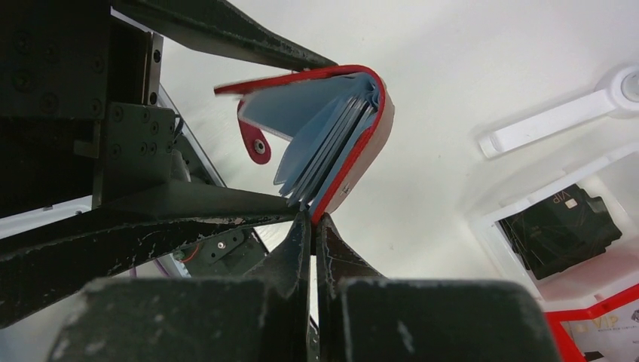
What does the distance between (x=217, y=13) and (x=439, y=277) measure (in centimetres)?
40.5

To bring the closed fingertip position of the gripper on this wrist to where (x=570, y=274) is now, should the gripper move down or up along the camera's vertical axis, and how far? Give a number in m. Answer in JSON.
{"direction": "down", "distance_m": 0.089}

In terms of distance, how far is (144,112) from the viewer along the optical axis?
13.9cm

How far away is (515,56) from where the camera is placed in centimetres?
43.4

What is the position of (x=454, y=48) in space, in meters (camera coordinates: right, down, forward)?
(0.189, -0.185, 0.449)

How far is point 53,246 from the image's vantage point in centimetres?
9.0

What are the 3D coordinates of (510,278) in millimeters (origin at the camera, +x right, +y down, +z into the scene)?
(224, 112, 376)

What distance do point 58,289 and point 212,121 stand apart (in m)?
0.44

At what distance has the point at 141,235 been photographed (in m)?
0.11

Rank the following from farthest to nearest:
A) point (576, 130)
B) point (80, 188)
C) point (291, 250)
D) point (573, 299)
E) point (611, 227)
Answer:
point (576, 130), point (611, 227), point (573, 299), point (80, 188), point (291, 250)

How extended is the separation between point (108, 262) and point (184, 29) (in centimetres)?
8.1

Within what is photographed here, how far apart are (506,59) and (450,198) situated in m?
0.20

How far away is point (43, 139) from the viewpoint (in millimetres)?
113

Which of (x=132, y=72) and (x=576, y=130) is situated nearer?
(x=132, y=72)

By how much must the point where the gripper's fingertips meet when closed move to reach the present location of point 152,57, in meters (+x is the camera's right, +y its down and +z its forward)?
(-0.075, -0.074, 0.000)

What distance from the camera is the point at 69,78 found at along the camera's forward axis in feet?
0.33

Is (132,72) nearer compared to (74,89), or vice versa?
(74,89)

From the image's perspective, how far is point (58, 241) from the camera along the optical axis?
0.299 feet

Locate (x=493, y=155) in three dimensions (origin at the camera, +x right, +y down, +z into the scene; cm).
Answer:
(21.8, -3.3, 40.4)

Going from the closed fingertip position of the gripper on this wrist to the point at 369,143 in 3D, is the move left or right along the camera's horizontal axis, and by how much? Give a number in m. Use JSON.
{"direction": "right", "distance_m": 0.022}

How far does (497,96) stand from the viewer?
17.01 inches

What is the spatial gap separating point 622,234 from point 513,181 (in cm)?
13.1

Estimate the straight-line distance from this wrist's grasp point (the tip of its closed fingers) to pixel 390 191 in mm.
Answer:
309

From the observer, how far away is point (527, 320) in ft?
0.10

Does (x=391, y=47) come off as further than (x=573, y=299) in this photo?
Yes

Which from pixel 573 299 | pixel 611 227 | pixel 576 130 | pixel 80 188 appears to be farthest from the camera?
pixel 576 130

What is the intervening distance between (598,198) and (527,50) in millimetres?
209
